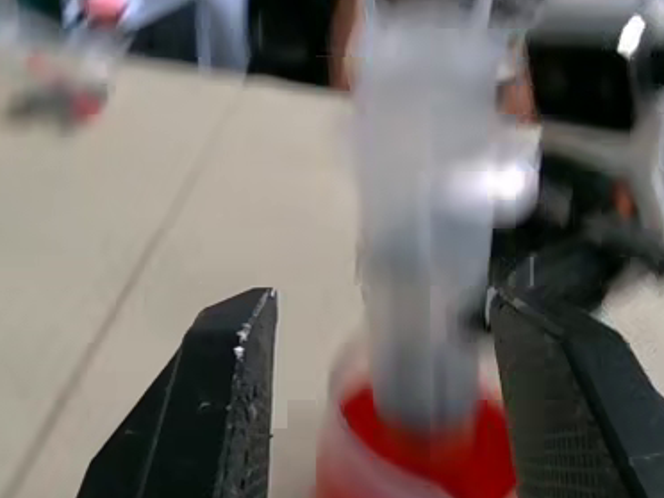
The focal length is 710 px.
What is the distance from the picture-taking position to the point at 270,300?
0.10 metres

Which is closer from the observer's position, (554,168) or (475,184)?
(475,184)

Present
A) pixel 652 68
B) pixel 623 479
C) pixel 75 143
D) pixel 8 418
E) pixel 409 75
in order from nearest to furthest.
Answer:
pixel 623 479 < pixel 409 75 < pixel 652 68 < pixel 8 418 < pixel 75 143

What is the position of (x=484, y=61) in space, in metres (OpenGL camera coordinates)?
(0.037, 0.045, -0.171)

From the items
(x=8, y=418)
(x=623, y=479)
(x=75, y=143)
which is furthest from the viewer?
(x=75, y=143)

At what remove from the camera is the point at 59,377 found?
0.36 meters

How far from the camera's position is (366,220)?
0.617 feet

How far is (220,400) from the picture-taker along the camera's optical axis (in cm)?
7.0

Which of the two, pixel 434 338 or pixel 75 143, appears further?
pixel 75 143

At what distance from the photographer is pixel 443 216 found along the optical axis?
18.0 centimetres

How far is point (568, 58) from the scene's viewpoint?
23.8 centimetres

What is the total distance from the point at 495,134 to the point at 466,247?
31 mm

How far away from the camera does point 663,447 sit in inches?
2.49

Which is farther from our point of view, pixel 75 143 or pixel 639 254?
pixel 75 143

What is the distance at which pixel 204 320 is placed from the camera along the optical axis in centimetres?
8.4

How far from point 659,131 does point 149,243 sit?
13.16 inches

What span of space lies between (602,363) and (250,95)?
67.2 centimetres

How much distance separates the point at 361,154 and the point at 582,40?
0.10 meters

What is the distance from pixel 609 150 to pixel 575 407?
0.20m

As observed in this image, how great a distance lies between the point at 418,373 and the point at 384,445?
0.04 meters

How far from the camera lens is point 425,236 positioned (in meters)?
0.18

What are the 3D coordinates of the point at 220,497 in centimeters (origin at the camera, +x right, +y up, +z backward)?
(-1.0, -2.2, -6.1)

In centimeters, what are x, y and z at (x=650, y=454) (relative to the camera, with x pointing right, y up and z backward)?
(2.8, -1.8, -6.2)
